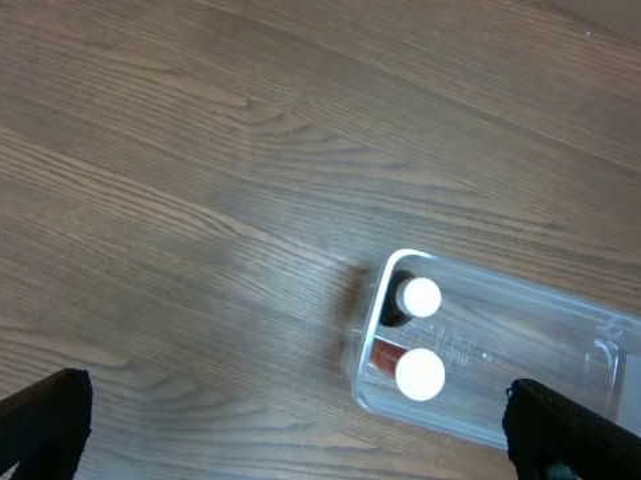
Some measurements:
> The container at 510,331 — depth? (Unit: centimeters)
45.2
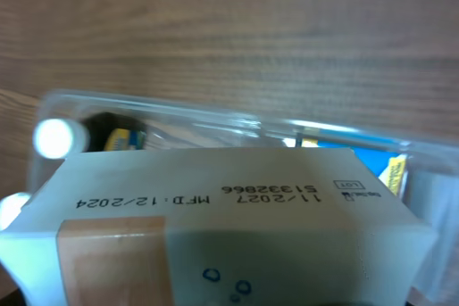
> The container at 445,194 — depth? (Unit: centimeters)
20.4
